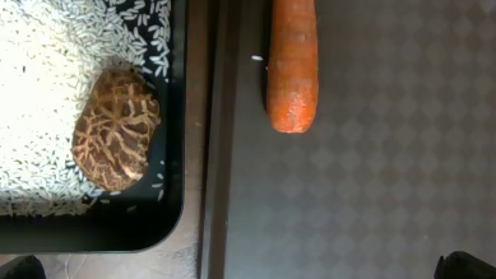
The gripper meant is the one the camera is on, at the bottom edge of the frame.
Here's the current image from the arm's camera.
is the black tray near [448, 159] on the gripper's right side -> Yes.
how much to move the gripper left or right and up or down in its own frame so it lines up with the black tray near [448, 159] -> 13 centimetres to the right, then 6 centimetres down.
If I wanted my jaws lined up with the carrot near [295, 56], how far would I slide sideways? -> 3 centimetres to the right.
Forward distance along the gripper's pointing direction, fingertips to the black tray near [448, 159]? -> 16 centimetres.
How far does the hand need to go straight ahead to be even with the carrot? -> 15 centimetres.
